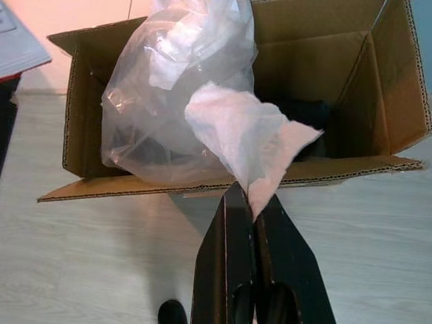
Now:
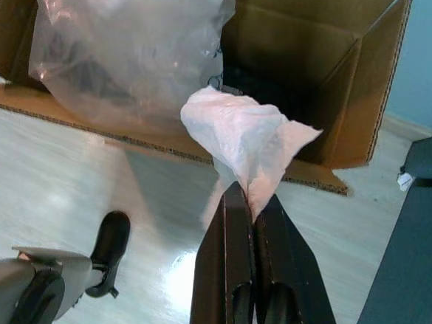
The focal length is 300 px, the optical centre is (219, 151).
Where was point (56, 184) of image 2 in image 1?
[131, 263]
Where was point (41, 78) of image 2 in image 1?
[116, 162]
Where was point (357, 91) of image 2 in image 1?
[387, 78]
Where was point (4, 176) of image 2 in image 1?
[84, 270]
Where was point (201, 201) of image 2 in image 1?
hidden
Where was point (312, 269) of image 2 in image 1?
on the gripper
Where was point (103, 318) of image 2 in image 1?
out of view
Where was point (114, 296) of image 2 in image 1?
out of view
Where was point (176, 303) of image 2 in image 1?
out of view
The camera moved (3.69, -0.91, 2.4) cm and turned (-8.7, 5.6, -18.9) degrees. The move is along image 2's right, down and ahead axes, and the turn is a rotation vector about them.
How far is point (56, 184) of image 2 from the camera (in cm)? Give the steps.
In image 1: (131, 263)
Lens distortion: small
Without the rotation = (131, 263) rotated by (8.7, -5.6, 18.9) degrees = (78, 179)
Parallax in x = 78 - 56 = 22 px
Pixels from centre = 78 - 219 = -141 px
Depth = (focal length × move right - pixels from centre × move ahead) / parallax = (300 × 3.69 - (-141) × 2.4) / 22 = (1107 - (-338.4)) / 22 = 1445.4 / 22 = 65.7 cm
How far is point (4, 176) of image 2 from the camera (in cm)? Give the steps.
In image 1: (84, 270)
Lens distortion: small
Without the rotation = (84, 270) rotated by (8.7, -5.6, 18.9) degrees = (28, 171)
Parallax in x = 28 - 4 = 24 px
Pixels from centre = 28 - 219 = -191 px
Depth = (focal length × move right - pixels from centre × move ahead) / parallax = (300 × 3.69 - (-191) × 2.4) / 24 = (1107 - (-458.4)) / 24 = 1565.4 / 24 = 65.2 cm
